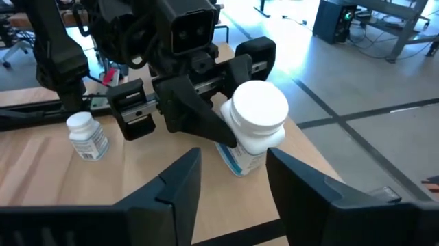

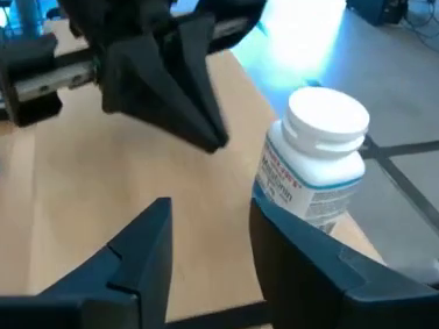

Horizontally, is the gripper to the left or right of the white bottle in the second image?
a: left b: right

a

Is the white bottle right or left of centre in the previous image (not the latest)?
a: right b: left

b

